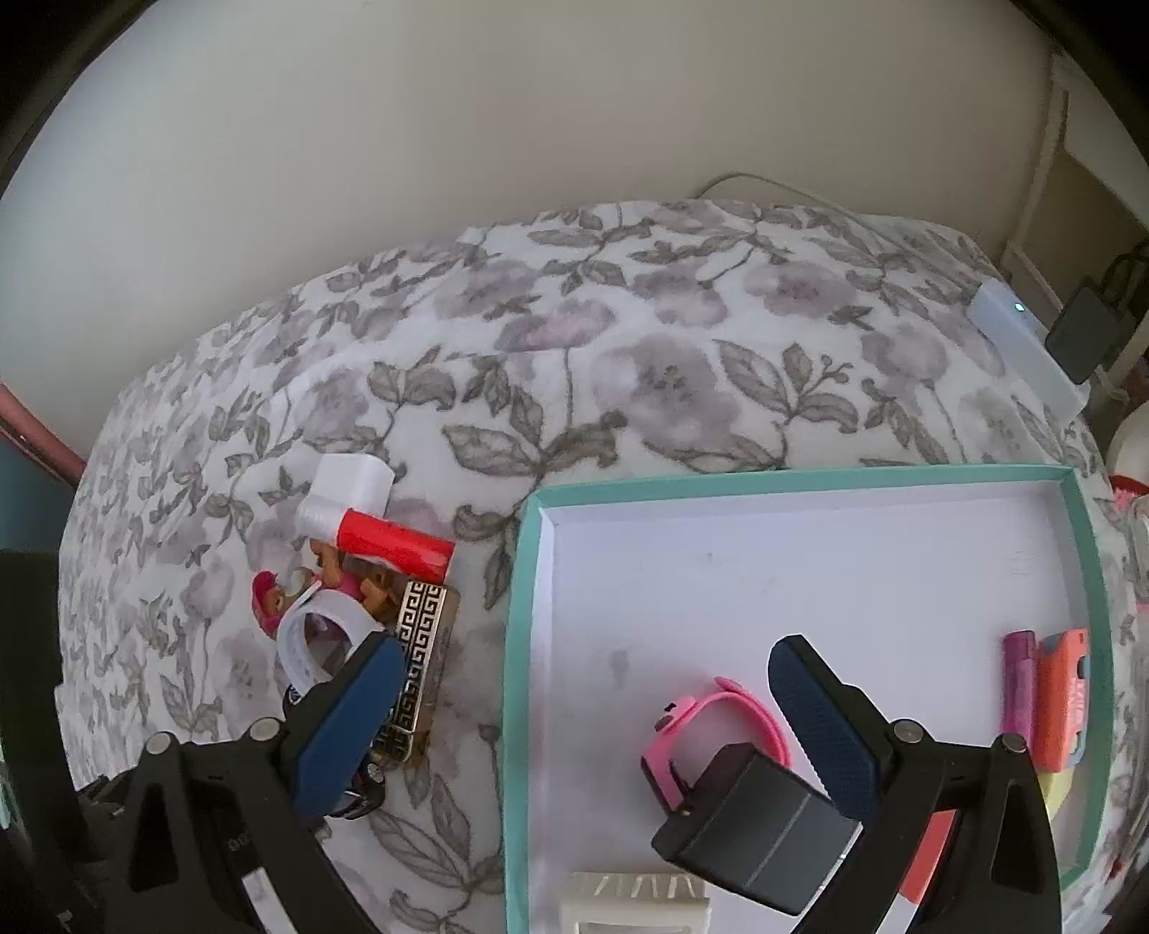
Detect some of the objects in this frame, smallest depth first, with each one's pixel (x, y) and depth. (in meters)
- black box: [750, 827], 0.092 m
- pink wristwatch: [657, 763], 0.130 m
- white plastic ring: [301, 669], 0.156 m
- small doll: [271, 600], 0.172 m
- white teal-rimmed tray: [628, 598], 0.175 m
- red and white tube: [421, 556], 0.177 m
- white plastic device: [361, 483], 0.196 m

